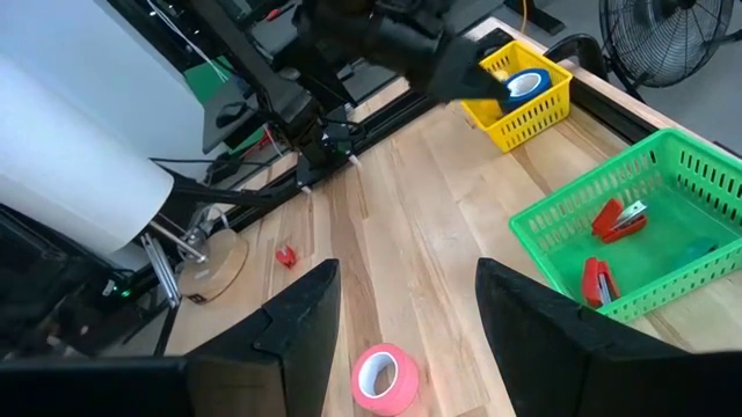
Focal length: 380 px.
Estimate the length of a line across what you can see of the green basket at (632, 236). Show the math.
Real size ≈ 11.5 cm
Edge pixels: (606, 161), (684, 293)
Apparent size = √((684 − 606)² + (293 − 161)²) = 153 px
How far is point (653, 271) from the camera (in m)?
0.295
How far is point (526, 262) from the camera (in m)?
0.363
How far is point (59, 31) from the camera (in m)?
2.340
